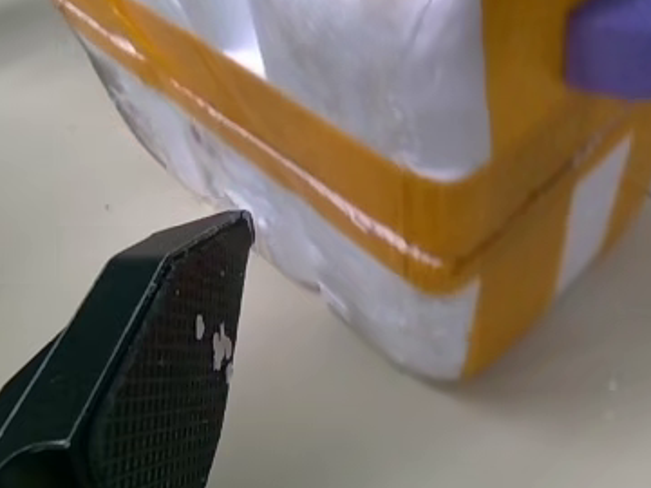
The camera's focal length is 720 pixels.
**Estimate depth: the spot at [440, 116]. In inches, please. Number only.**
5.9

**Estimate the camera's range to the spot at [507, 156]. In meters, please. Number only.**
0.170

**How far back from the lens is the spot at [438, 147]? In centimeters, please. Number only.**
15.8

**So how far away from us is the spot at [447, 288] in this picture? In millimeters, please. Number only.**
209

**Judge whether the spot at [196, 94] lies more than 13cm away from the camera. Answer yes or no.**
Yes

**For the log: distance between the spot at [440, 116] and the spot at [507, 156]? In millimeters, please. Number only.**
29

